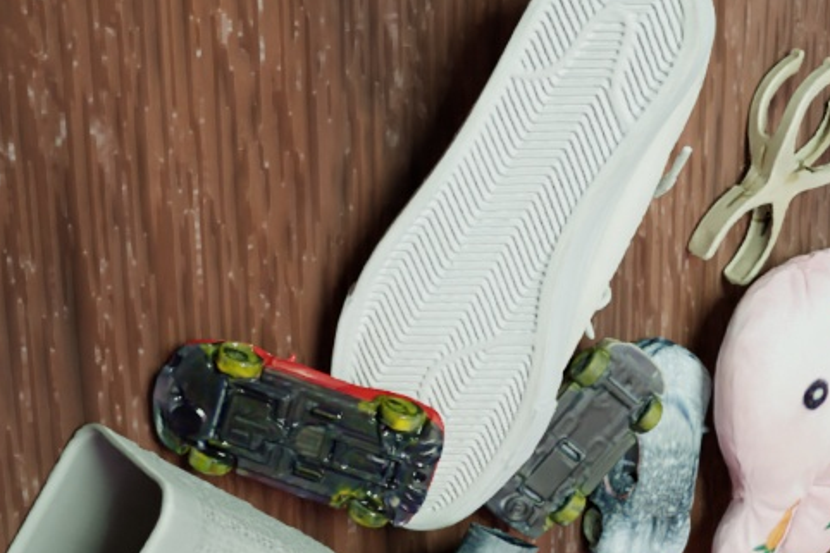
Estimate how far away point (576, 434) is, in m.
0.635
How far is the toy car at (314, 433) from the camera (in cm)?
58.2
